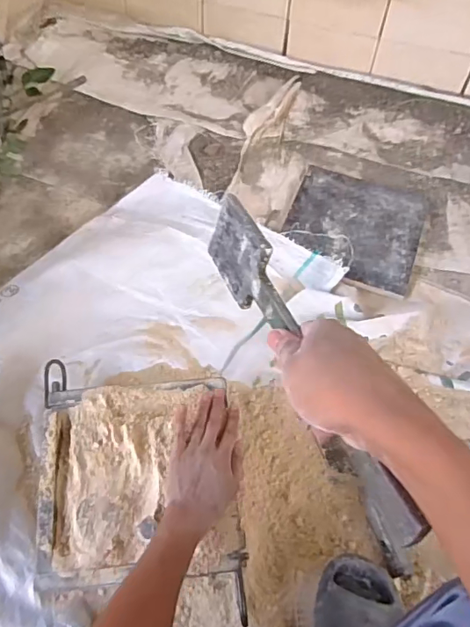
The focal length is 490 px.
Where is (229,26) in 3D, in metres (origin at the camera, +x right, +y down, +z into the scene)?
(-0.014, -0.641, 1.149)

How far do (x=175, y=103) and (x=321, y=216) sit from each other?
43.6 centimetres

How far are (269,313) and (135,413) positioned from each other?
0.323m

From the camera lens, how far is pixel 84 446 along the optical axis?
2.014ft

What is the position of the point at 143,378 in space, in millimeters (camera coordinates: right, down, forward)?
(-144, 103, 762)

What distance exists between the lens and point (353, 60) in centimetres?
110.1

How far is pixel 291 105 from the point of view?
1.116m

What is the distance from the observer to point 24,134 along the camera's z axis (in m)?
1.051

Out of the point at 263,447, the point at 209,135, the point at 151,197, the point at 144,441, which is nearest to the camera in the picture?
the point at 144,441

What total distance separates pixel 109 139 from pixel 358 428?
946mm

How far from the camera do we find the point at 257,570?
64.8cm

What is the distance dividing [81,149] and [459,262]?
0.777 m

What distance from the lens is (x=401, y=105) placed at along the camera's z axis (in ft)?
3.650

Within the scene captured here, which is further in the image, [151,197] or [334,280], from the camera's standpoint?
[151,197]

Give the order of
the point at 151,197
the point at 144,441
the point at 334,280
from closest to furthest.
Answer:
the point at 144,441, the point at 334,280, the point at 151,197

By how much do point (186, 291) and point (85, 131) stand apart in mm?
462

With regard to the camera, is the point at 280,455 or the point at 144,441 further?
the point at 280,455

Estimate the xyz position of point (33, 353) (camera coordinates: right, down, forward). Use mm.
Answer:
(-328, 66, 789)

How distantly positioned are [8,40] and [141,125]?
1.300 ft

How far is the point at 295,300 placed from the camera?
0.824 m

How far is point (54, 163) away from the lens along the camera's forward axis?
39.93 inches

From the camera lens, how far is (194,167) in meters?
1.010

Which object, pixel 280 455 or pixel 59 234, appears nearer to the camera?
pixel 280 455
